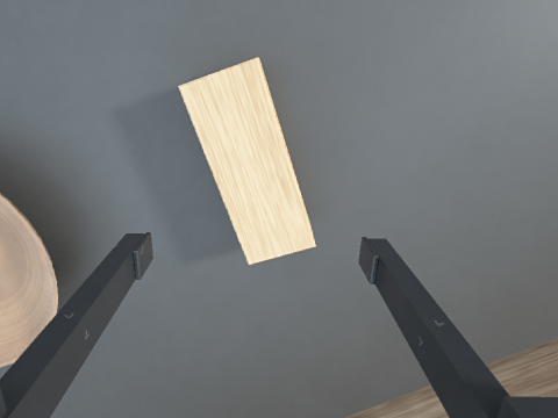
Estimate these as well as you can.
**Question:** Which of these two is further from the camera: the spot at pixel column 116, row 191, the spot at pixel column 231, row 155?
**Answer:** the spot at pixel column 116, row 191

**Question:** distance from the spot at pixel column 231, row 155 to the block seen at column 249, row 160?
**Answer:** around 11 mm

**Question:** How distant is the spot at pixel column 496, row 346 from the spot at pixel column 220, row 138?
**Answer:** around 286 mm

**Question:** Give me the depth of the block seen at column 249, row 160.
**Answer:** around 207 mm

**Question:** How far back from the spot at pixel column 388, row 229 is the spot at pixel column 496, row 346 along the optical axis?
**Answer:** around 43 mm

**Question:** Please identify which of the spot at pixel column 220, row 138 and the spot at pixel column 197, row 237 is nearest the camera.
**Answer:** the spot at pixel column 220, row 138

**Question:** Does the spot at pixel column 181, row 57 fall at a range of less than 90 mm from the camera? True or false?
**Answer:** false

**Question:** What's the 3D distance the spot at pixel column 181, row 57 to the spot at pixel column 197, row 237?
**Answer:** around 124 mm

